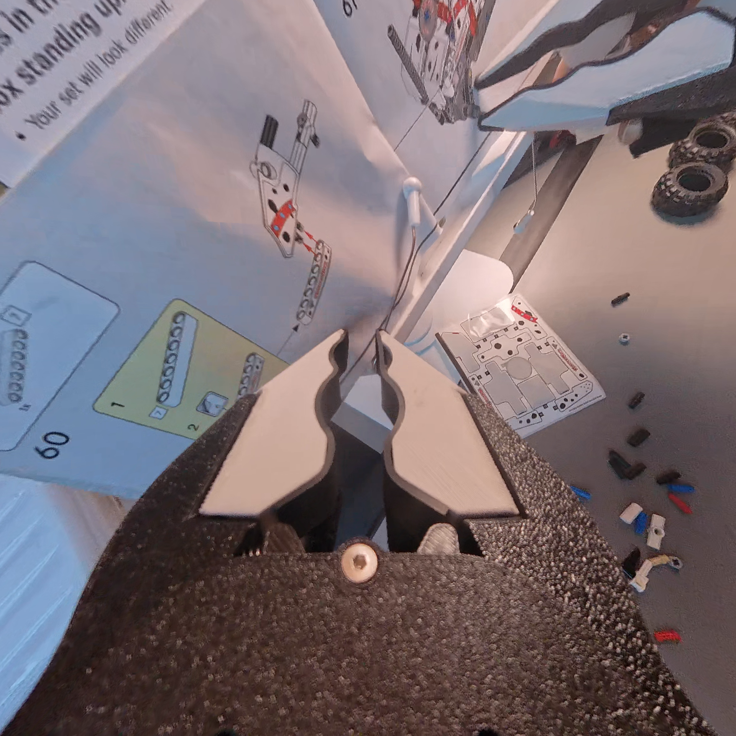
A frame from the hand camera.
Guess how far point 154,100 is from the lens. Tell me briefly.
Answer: Point 154,100 has a depth from the camera of 85 mm.
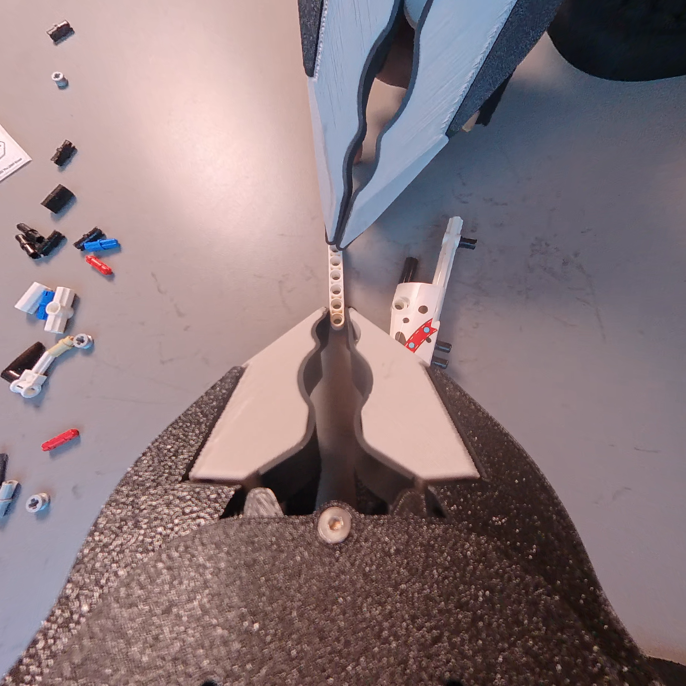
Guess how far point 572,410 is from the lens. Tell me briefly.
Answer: Point 572,410 has a depth from the camera of 141 mm.
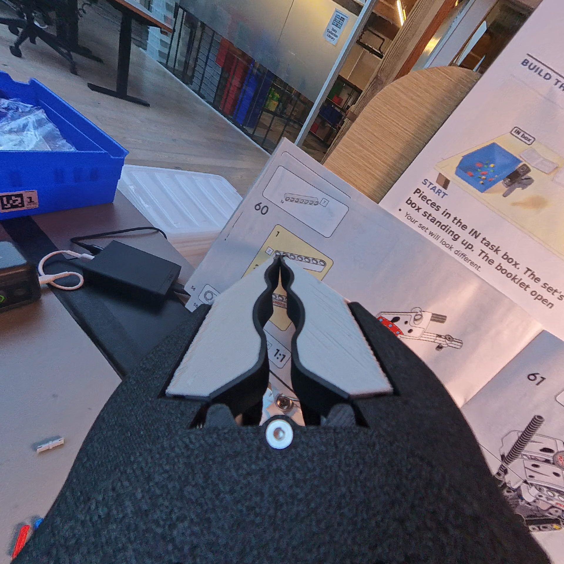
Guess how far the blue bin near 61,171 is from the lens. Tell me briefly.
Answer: The blue bin near 61,171 has a depth from the camera of 326 mm.
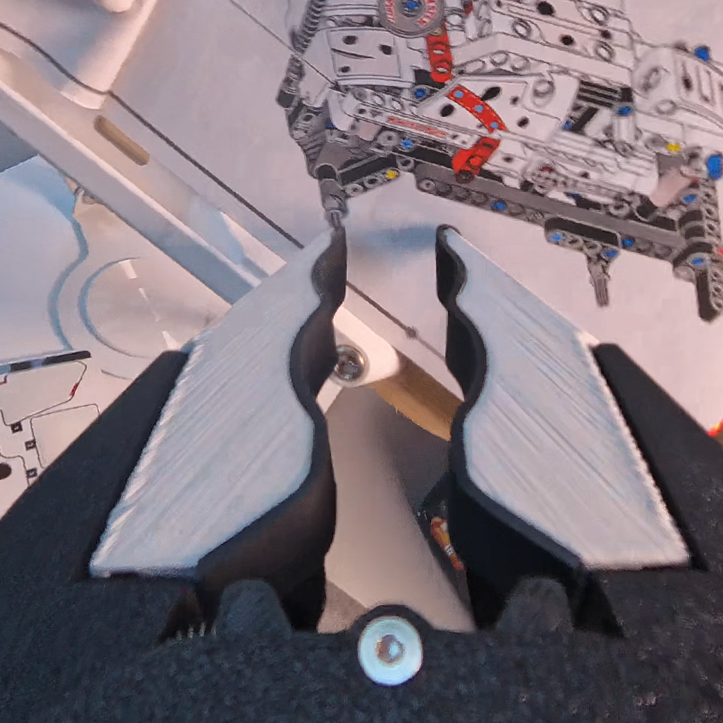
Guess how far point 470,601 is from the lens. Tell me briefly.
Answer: Point 470,601 has a depth from the camera of 322 mm.
